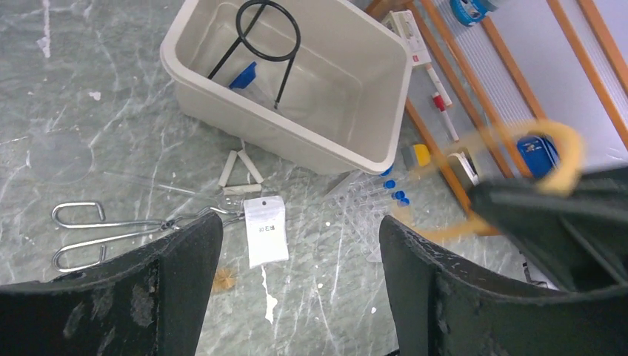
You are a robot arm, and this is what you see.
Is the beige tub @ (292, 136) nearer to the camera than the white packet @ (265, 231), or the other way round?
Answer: The beige tub.
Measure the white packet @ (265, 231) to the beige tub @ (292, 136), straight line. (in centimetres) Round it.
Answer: 16 centimetres.
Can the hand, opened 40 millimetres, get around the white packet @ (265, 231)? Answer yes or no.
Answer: No.
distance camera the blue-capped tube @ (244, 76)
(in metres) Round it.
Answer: 0.45 metres.
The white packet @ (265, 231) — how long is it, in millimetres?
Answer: 93 millimetres.
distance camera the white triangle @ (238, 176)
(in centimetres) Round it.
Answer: 46 centimetres.
